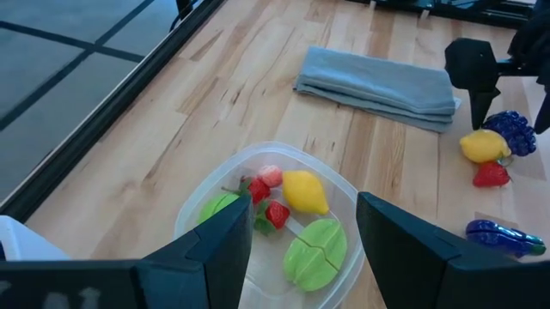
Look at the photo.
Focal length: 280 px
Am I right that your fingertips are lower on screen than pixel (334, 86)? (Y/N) Y
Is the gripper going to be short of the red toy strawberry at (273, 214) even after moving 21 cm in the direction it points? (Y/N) N
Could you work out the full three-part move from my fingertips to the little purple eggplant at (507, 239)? right 22.3 cm, down 11.9 cm, forward 13.9 cm
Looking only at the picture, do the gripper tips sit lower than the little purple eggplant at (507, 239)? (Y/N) N
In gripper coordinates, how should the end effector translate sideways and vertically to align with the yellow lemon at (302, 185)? right 1.6 cm, down 7.3 cm
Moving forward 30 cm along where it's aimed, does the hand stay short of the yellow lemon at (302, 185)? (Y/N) N
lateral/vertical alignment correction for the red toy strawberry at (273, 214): left 1.5 cm, down 9.8 cm
